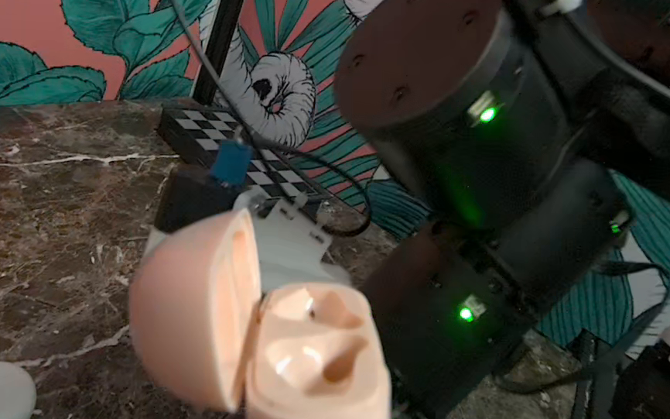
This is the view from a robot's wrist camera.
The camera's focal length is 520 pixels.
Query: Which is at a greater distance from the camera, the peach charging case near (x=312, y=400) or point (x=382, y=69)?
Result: point (x=382, y=69)
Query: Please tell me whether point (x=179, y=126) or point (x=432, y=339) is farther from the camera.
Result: point (x=179, y=126)
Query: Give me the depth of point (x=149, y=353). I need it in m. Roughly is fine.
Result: 0.08 m
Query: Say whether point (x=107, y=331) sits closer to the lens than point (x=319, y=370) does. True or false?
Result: false
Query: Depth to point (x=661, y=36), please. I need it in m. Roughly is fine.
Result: 0.19 m
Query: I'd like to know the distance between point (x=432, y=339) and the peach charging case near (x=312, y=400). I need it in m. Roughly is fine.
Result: 0.13 m
